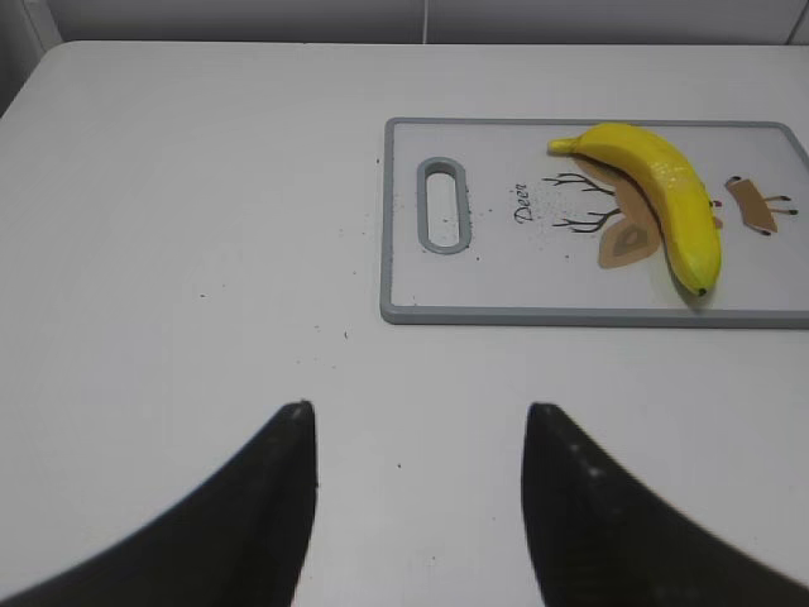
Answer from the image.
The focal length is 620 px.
- By how much should the gripper move forward to bring its tips level with the banana?
- 37.1 cm.
- Lateral offset, tool tip to the banana?
- 18.9 cm right.
